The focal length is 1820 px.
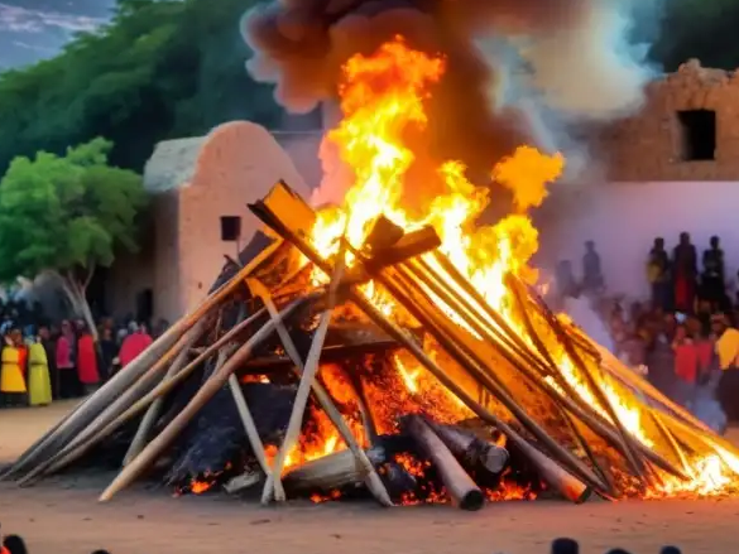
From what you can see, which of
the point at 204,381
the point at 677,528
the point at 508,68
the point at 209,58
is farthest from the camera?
the point at 209,58

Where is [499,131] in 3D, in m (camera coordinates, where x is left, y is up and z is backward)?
(-1.70, 1.90, -23.72)

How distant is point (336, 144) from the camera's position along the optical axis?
20383 mm

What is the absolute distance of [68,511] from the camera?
1626 centimetres

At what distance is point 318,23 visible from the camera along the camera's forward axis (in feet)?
67.3

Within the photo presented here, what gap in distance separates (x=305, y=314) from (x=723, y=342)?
7170 millimetres

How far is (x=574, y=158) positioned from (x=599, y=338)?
7303mm

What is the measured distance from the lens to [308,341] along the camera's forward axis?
17897 millimetres

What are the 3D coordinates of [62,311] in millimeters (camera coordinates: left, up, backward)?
(5839, -649, -34511)

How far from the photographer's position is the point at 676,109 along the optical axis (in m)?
29.6

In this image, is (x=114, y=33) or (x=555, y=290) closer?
(x=555, y=290)

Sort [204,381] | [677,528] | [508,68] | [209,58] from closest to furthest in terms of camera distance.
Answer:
[677,528]
[204,381]
[508,68]
[209,58]

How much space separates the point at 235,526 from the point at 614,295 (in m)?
14.5

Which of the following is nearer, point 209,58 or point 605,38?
point 605,38

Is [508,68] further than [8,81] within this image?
No

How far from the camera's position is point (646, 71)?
30786 mm

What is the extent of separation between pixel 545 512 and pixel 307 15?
7122mm

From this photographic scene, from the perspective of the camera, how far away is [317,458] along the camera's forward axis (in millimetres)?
16819

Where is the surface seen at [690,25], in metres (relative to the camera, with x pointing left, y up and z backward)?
(-7.78, 6.10, -44.15)

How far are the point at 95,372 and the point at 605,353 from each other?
34.7 ft

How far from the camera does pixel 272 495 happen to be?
645 inches

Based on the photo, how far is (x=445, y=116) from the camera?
21564mm

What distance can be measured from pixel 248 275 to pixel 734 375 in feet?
24.3
